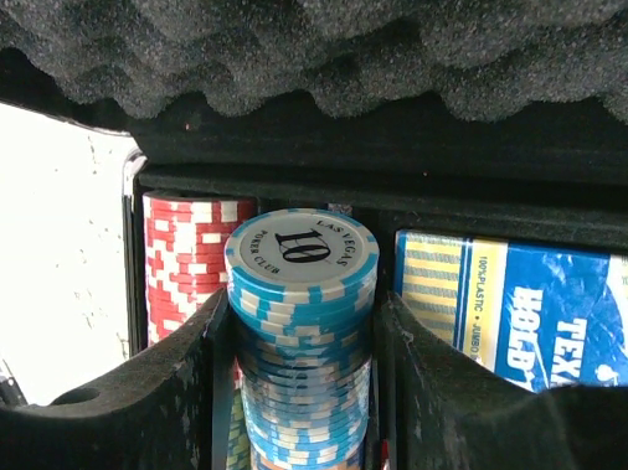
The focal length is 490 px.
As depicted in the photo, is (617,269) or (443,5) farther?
(617,269)

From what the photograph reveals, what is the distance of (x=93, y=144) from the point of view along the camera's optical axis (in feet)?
0.760

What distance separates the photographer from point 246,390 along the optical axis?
119 mm

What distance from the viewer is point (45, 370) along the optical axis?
276 millimetres

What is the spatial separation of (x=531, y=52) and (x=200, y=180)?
4.03 inches

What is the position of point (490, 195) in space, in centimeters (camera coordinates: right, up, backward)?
(4.4, 1.0, -12.0)

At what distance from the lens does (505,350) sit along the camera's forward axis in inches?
5.38

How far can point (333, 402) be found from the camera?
0.133 metres

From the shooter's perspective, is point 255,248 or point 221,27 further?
point 255,248

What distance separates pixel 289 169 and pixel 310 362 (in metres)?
0.057

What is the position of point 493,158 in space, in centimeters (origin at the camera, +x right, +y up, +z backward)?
(4.4, 1.9, -11.8)

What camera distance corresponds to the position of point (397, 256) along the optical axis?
147mm

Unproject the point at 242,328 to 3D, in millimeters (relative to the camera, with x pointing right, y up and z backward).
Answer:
(-17, -22, -116)

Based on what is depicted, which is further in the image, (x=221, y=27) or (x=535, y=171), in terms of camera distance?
(x=535, y=171)

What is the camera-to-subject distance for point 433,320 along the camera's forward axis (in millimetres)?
145

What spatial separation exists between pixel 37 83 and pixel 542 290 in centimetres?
15.3

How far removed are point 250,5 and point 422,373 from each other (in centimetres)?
7.2

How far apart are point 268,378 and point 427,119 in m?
0.079

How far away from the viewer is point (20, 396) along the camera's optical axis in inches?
11.43

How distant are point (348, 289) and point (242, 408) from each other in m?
0.038

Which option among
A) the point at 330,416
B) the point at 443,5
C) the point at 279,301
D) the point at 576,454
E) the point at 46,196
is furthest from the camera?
the point at 46,196

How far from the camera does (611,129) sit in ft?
0.344

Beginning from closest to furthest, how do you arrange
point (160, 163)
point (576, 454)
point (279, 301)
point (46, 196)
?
1. point (576, 454)
2. point (279, 301)
3. point (160, 163)
4. point (46, 196)
